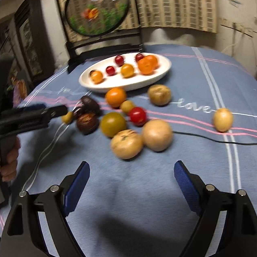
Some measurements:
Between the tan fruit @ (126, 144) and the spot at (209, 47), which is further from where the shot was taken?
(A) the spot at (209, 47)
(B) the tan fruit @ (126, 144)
A

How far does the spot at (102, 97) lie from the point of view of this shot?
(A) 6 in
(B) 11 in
B

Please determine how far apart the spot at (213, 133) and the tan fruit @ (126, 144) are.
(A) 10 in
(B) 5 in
B

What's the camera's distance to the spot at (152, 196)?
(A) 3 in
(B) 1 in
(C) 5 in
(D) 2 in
C

